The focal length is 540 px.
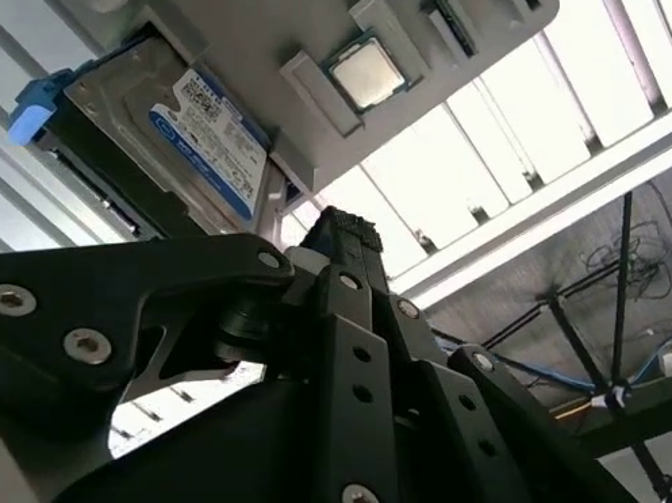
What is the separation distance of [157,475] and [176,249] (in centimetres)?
4.8

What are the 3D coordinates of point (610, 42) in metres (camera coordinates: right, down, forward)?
(0.155, -0.118, 0.314)

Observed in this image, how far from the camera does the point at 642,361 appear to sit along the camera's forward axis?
5.023 feet

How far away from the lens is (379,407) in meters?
0.082

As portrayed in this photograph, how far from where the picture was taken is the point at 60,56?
0.308 meters

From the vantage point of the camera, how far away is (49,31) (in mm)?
301

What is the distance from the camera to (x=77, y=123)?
0.171m

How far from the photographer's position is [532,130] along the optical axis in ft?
1.108

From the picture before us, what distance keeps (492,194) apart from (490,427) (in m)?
0.287

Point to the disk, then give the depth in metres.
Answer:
(196, 134), 0.231 metres

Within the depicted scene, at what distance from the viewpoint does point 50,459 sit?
0.211ft

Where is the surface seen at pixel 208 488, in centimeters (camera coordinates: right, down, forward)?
(-1.5, 2.9, 6.3)

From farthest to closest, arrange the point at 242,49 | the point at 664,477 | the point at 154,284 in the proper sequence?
the point at 664,477, the point at 242,49, the point at 154,284

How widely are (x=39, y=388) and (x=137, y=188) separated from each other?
0.422 feet

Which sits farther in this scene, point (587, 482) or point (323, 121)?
point (323, 121)

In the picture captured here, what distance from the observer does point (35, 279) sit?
0.077m

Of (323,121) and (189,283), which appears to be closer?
(189,283)
